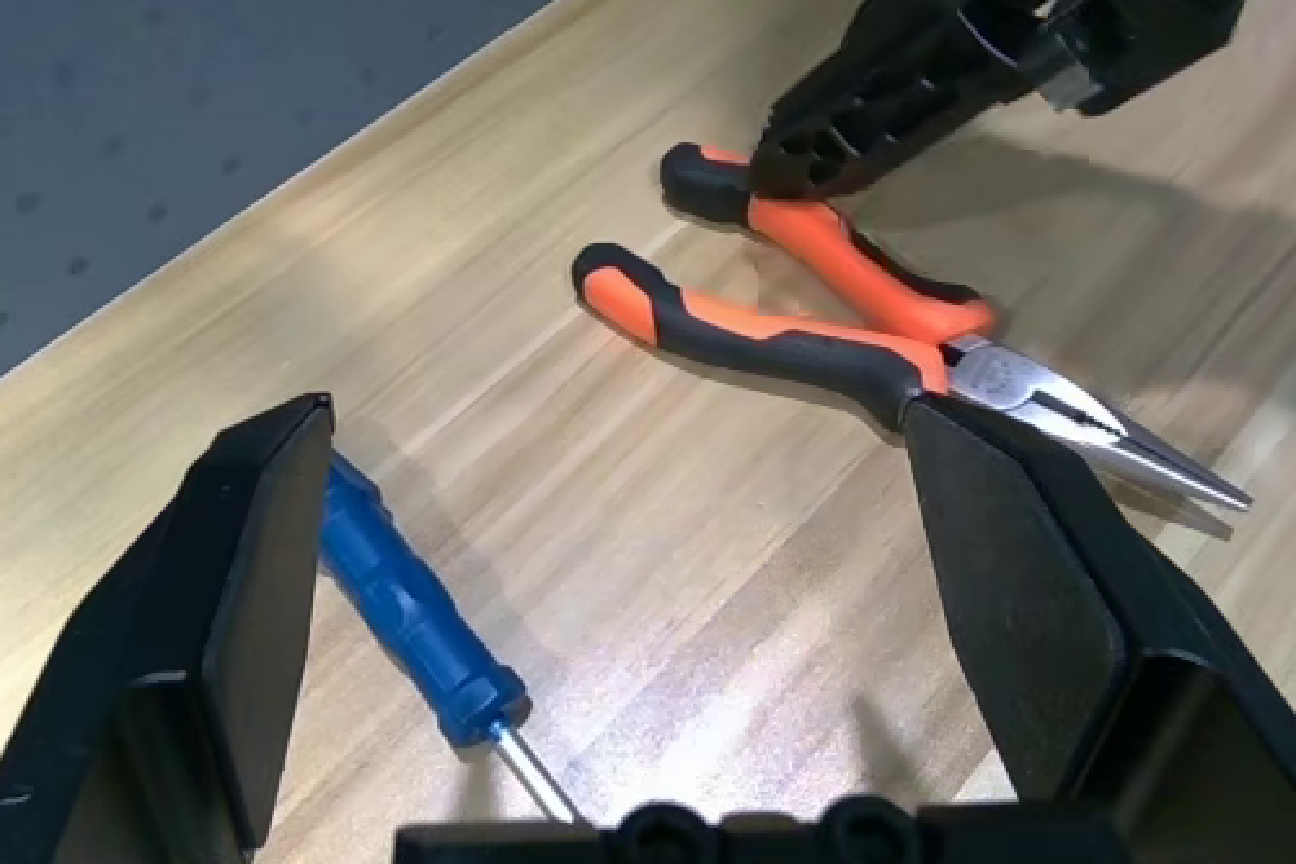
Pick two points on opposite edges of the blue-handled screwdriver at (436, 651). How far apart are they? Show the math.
Physical span ≈ 1.5 cm
Endpoints: (408, 672), (470, 628)
Span in the image = √((470 − 408)² + (672 − 628)²) = 76 px
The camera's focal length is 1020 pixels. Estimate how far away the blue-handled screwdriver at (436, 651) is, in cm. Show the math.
Distance = focal length × physical span ÷ span in the image = 1020 × 1.5 ÷ 76 = 20.1 cm
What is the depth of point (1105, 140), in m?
0.304
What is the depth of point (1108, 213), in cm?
28.8
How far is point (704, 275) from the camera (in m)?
0.268
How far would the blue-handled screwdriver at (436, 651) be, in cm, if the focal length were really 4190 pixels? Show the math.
Distance = focal length × physical span ÷ span in the image = 4190 × 1.5 ÷ 76 = 82.7 cm
